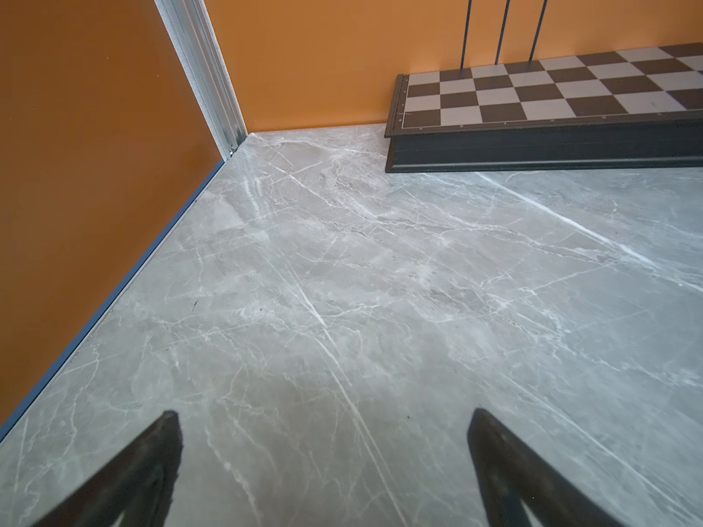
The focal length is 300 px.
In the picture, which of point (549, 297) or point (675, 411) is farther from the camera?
point (549, 297)

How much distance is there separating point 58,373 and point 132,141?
0.24 m

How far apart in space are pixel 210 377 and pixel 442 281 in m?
0.17

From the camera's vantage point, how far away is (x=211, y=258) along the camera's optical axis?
26.2cm

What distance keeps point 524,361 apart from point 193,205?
13.10 inches

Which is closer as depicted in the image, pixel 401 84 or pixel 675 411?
pixel 675 411

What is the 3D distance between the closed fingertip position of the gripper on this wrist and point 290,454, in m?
0.08

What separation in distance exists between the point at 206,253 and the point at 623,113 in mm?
372

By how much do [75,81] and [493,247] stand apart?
401 mm

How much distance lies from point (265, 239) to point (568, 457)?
0.796 feet

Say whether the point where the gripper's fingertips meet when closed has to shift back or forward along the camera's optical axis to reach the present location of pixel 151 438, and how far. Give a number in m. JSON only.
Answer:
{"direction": "back", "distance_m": 0.018}

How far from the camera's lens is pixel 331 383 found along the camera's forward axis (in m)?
0.18

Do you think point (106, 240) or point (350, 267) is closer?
point (350, 267)

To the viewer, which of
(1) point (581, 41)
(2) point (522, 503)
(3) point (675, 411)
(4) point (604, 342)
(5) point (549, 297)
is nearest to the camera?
(2) point (522, 503)

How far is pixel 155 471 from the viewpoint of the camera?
0.08m

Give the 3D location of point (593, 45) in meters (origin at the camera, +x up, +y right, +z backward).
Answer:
(0.223, 0.262, -0.345)

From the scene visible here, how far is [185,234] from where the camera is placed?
0.29 m

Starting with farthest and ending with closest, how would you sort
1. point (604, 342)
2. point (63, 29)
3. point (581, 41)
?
point (581, 41) → point (63, 29) → point (604, 342)

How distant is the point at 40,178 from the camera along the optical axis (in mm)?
235

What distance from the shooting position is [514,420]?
0.519 feet

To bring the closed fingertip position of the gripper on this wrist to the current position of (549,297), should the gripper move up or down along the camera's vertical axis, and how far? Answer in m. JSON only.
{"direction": "up", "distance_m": 0.030}

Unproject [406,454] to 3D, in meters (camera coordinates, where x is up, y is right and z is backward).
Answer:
(-0.089, 0.027, -0.152)

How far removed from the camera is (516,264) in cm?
22.1

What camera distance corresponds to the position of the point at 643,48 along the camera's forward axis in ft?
1.11

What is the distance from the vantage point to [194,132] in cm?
40.7

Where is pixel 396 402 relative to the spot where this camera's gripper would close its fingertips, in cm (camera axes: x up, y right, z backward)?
(-2.3, 3.4, -7.4)

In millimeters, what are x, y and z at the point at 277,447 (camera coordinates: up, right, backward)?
(-93, -41, -159)
